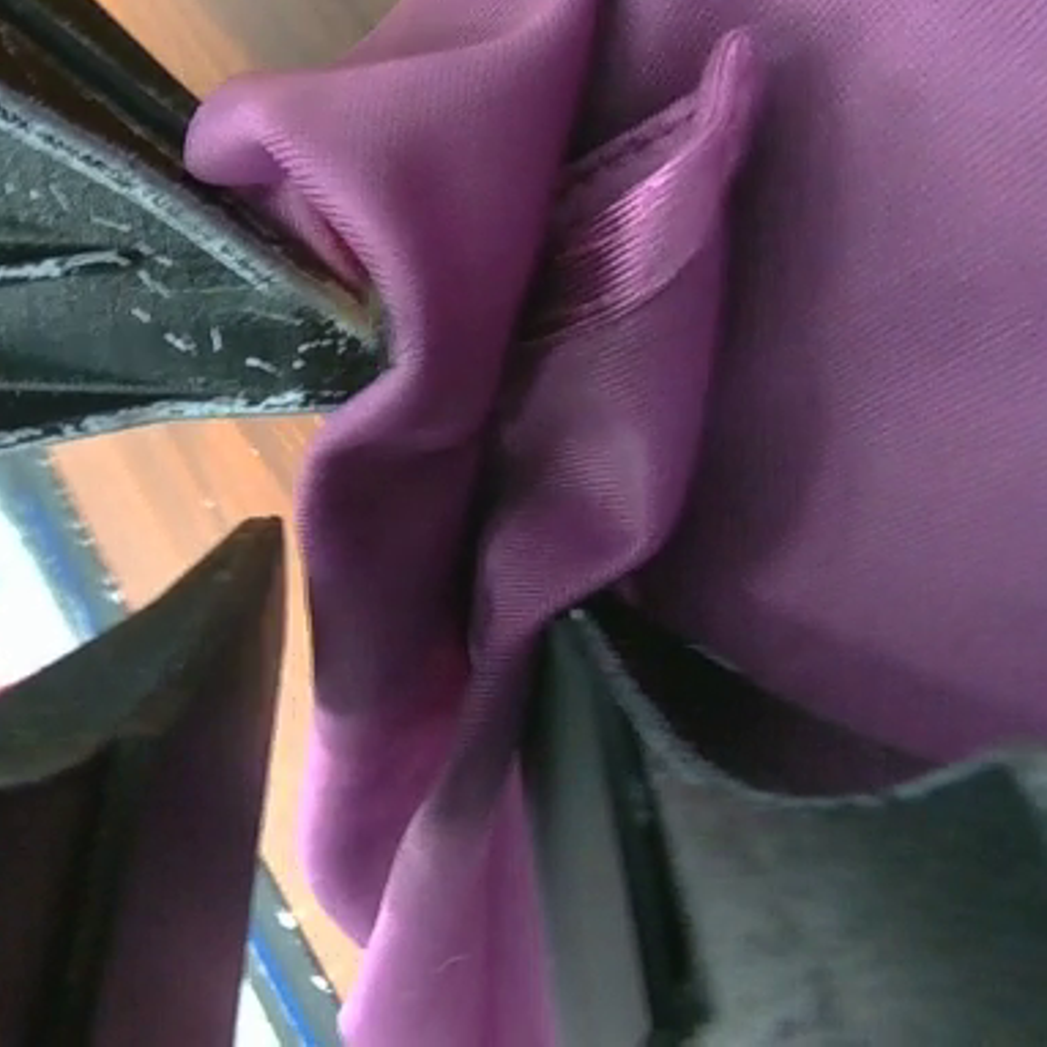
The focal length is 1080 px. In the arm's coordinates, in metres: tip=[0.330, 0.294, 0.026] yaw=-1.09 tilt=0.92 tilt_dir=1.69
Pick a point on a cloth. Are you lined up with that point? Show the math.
Cloth: pixel (783, 170)
Spot straight below the gripper: (481, 490)
Offset right in the image ≈ 0.041 m
Offset up in the image ≈ 0.063 m
Image right, in the arm's axes = (cos(yaw), sin(yaw)) = (cos(-1.09), sin(-1.09)) = (0.462, -0.887)
Image up, in the arm's axes = (-sin(yaw), cos(yaw)) = (0.887, 0.462)
Move = offset right × image right + offset up × image up = 0.041 × (0.462, -0.887) + 0.063 × (0.887, 0.462) = (0.075, -0.007) m
New position = tip + move = (0.330, 0.294) + (0.075, -0.007) = (0.405, 0.287) m
Length of the move = √(0.075² + (-0.007)²) = 0.075 m
Lined up (within 0.02 m)? 0.075 ≥ 0.02, so no
